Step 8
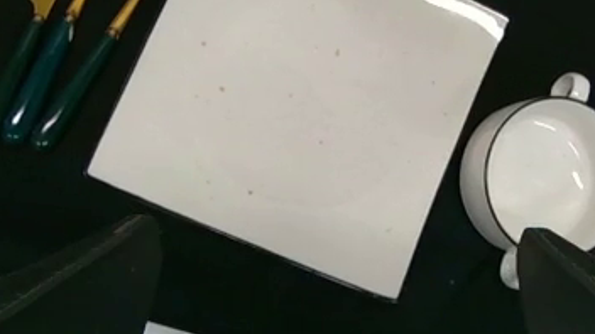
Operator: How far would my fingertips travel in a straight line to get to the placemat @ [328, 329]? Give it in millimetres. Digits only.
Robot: 301
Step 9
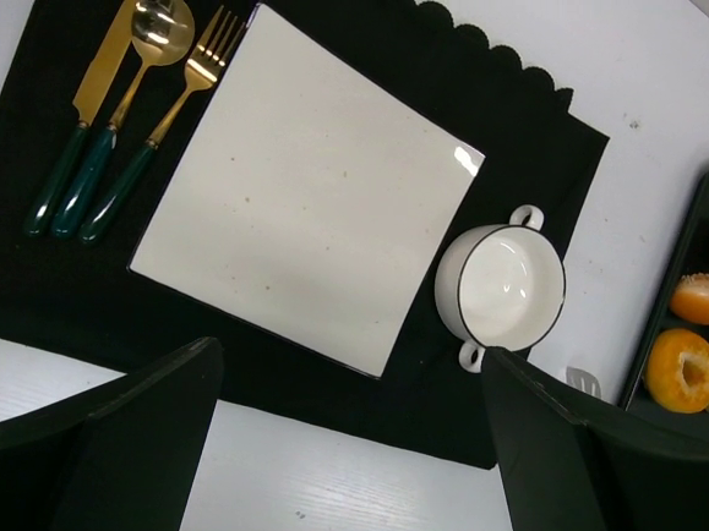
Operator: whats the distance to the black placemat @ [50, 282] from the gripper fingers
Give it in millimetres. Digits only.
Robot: 281
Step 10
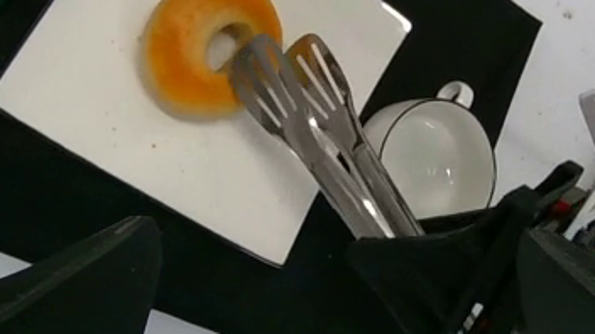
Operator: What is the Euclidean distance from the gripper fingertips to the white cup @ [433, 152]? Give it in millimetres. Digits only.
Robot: 375
